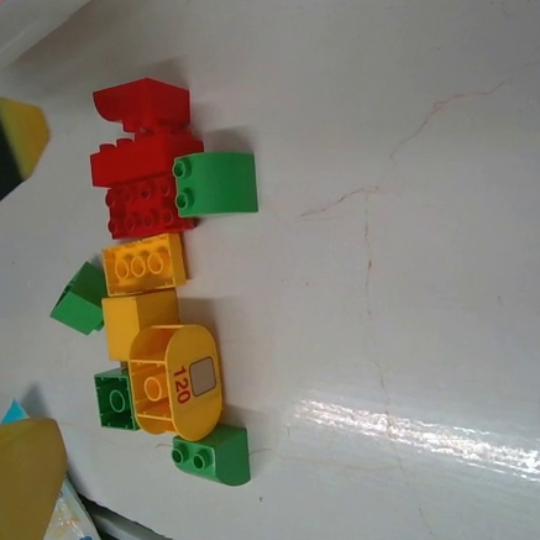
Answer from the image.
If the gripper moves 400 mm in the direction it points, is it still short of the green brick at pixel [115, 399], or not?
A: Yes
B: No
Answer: B
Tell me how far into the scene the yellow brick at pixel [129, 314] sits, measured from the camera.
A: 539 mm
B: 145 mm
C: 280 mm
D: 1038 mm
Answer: C
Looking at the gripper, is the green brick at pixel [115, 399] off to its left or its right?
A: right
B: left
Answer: B
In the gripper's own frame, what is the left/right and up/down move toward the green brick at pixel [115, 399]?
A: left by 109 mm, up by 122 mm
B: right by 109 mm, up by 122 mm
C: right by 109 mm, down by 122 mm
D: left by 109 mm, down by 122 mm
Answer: D
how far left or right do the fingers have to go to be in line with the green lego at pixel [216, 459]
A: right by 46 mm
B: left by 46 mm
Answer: B
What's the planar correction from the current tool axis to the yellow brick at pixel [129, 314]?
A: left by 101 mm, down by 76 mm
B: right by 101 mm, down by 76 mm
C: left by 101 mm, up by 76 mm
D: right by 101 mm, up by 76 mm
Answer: A
